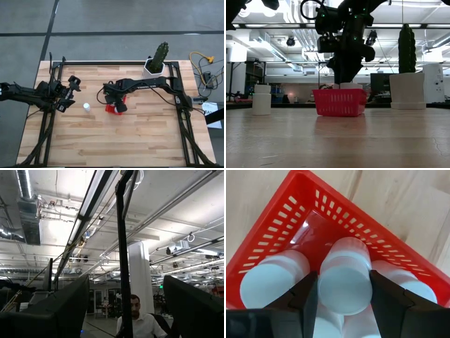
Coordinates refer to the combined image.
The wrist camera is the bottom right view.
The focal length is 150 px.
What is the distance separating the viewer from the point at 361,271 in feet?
0.30

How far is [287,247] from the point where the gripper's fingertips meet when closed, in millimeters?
77

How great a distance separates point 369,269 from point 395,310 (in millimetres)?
40

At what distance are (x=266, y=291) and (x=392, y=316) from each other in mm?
79

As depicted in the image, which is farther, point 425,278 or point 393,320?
point 425,278

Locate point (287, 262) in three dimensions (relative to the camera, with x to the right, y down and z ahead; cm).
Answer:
(-3.6, 0.6, 10.8)

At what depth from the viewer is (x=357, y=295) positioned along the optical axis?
0.09 m

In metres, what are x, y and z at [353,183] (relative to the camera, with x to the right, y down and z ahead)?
(0.015, -0.070, 0.151)

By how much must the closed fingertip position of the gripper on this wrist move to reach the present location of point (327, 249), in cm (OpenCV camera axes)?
(-1.7, -2.4, 5.0)

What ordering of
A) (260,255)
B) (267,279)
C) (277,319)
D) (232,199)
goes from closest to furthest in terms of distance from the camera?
(277,319) < (267,279) < (260,255) < (232,199)

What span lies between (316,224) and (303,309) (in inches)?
4.16

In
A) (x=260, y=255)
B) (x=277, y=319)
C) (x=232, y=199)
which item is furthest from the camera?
(x=232, y=199)

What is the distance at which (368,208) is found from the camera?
0.16 metres

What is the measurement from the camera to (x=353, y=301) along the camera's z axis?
0.09 meters

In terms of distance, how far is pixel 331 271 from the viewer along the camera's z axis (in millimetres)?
91

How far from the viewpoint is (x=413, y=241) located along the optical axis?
165mm

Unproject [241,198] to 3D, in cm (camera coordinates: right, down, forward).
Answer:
(-9.4, -5.4, 14.4)

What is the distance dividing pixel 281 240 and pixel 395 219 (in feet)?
0.38

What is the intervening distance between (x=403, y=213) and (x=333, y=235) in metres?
0.07

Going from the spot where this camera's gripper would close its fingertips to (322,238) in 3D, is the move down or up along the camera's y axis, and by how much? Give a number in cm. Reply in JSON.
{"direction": "up", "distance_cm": 3.5}

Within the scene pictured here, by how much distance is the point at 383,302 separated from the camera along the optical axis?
82 mm

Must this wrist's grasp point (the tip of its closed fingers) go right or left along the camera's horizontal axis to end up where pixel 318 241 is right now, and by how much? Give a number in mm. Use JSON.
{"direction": "left", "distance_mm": 26}

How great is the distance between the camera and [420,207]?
0.16 meters

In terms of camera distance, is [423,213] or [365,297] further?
[423,213]

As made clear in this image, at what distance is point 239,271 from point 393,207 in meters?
0.15

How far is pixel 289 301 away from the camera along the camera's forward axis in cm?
6.3

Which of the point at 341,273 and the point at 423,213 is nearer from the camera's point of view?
the point at 341,273
